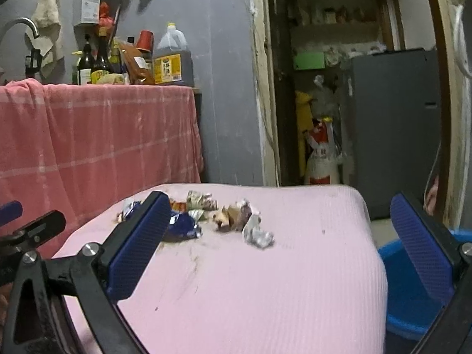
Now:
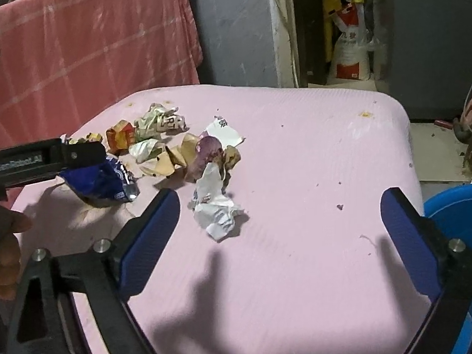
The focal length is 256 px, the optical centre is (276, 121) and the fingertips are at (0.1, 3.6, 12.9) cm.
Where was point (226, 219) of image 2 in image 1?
[267, 236]
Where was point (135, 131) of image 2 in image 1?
[187, 203]
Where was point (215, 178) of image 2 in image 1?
[255, 221]
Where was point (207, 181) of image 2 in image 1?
[252, 222]
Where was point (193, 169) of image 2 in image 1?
[238, 222]
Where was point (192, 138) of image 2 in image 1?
[235, 206]
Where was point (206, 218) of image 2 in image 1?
[258, 235]
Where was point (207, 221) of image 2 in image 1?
[258, 236]
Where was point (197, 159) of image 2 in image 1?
[242, 216]
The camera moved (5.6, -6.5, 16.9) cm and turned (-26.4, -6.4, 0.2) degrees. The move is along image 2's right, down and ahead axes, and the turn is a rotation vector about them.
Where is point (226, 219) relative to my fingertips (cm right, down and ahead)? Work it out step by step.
Match in image 1: (267, 236)
Lens distortion: too large to triangulate
Estimated depth ≈ 14.9 cm
Right of the camera ≈ -3.1 cm
Down from the camera ≈ 6.1 cm
From the fingertips = (right, down, depth) - fingertips = (-3.1, 6.1, 14.9) - (0.1, 3.6, 12.9) = (-3.2, 2.5, 2.0) cm
Between the fingers? no
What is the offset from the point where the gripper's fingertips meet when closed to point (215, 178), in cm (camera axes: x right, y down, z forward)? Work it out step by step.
Match in image 1: (255, 221)
Lens distortion: too large to triangulate
Estimated depth ≈ 17.8 cm
Right of the camera ≈ -4.5 cm
Down from the camera ≈ 4.1 cm
From the fingertips = (right, down, depth) - fingertips = (-4.5, 4.1, 17.8) - (0.1, 3.6, 12.9) = (-4.6, 0.5, 4.9) cm
Between the fingers? no
